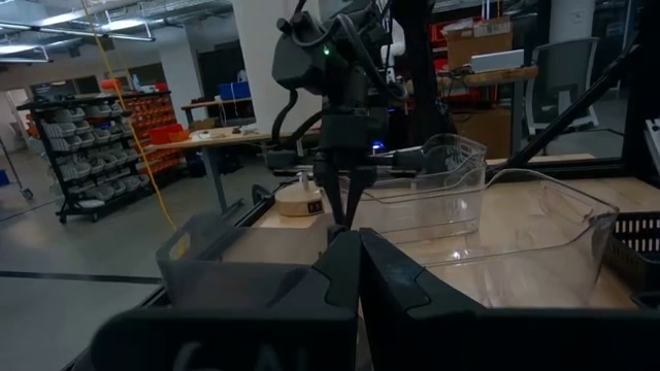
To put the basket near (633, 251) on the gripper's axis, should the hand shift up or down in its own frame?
down
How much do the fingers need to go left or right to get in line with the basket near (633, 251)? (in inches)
11.7 right
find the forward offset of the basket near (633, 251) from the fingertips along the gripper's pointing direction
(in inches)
7.8
